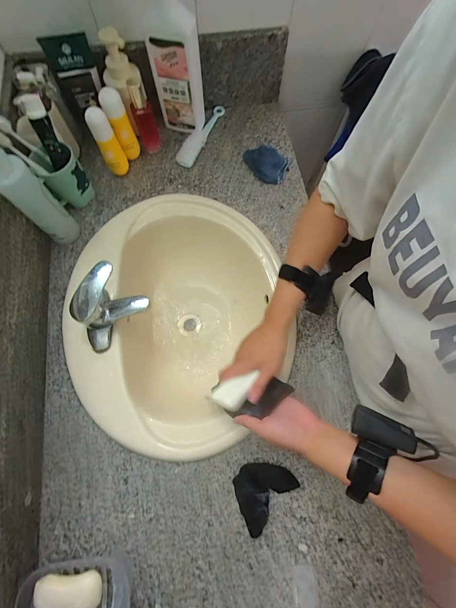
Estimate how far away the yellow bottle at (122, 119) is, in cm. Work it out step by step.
Edge pixels: (103, 87), (137, 158)
Physical size across the line of sight ~ 17.7 cm
Size in the image = sqrt((137 - 103)**2 + (158 - 87)**2) = 79 px
Focal length ~ 280 px
Distance = focal length * physical size / size in the image = 280 * 17.7 / 79 = 62.7 cm
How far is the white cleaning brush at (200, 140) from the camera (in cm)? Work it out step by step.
Edge pixels: (217, 106), (180, 166)
Physical size across the line of sight ~ 17.7 cm
Size in the image = sqrt((217 - 180)**2 + (166 - 106)**2) = 70 px
Distance = focal length * physical size / size in the image = 280 * 17.7 / 70 = 70.8 cm
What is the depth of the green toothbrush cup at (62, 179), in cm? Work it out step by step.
Edge pixels: (36, 148), (79, 208)
Physical size across the line of sight ~ 16.1 cm
Size in the image = sqrt((79 - 36)**2 + (208 - 148)**2) = 74 px
Distance = focal length * physical size / size in the image = 280 * 16.1 / 74 = 60.9 cm
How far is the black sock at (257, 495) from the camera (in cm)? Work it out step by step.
Edge pixels: (297, 478), (250, 536)
Physical size across the line of sight ~ 12.2 cm
Size in the image = sqrt((297 - 250)**2 + (536 - 478)**2) = 75 px
Distance = focal length * physical size / size in the image = 280 * 12.2 / 75 = 45.5 cm
